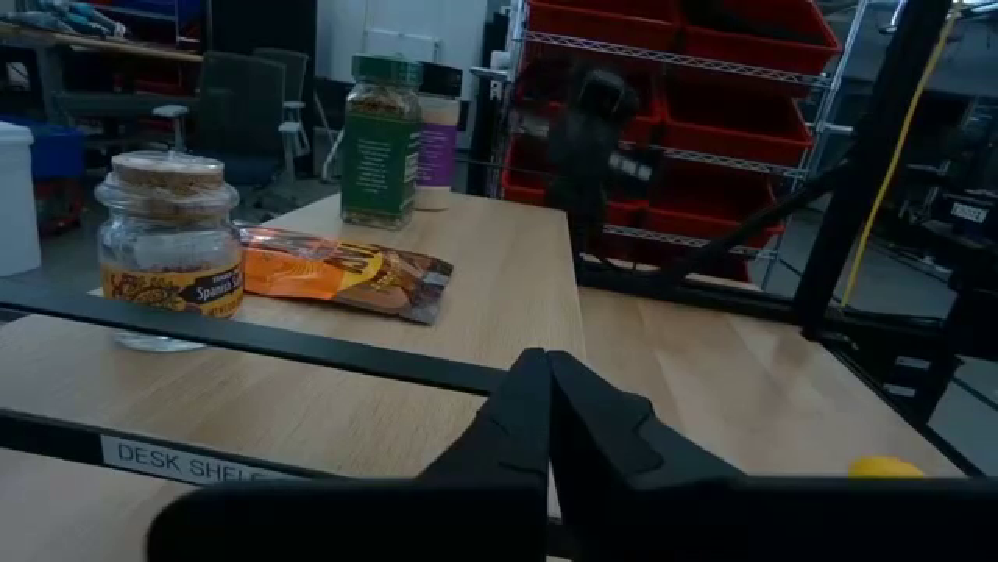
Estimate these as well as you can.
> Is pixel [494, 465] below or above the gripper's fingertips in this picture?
below
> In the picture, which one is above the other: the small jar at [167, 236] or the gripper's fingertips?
the small jar at [167, 236]
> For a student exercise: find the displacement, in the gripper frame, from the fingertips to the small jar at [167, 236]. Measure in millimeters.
left: 120 millimeters, up: 15 millimeters and forward: 63 millimeters
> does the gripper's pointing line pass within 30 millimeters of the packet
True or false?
false
